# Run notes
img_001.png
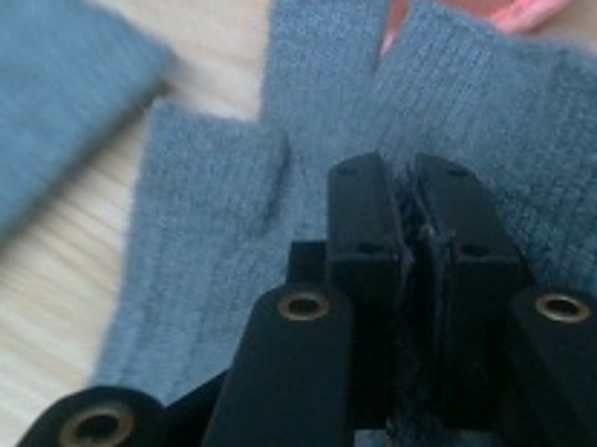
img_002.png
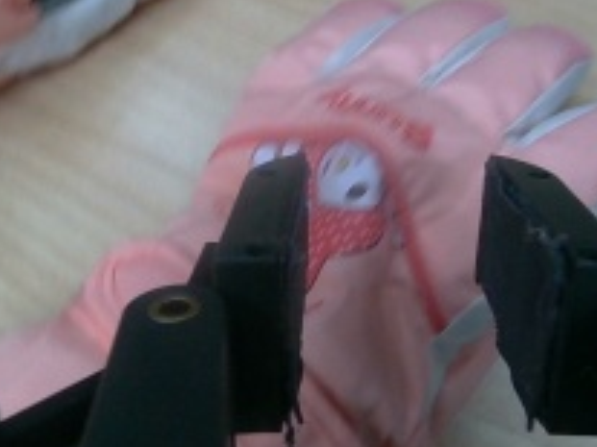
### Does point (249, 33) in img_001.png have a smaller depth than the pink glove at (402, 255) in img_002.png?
no

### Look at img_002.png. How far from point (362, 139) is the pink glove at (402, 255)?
3.1 cm

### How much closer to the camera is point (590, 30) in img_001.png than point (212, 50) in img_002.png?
3.1 cm

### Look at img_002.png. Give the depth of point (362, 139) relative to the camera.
15.0 cm

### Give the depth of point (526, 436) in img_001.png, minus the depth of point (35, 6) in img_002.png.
-12.7 cm

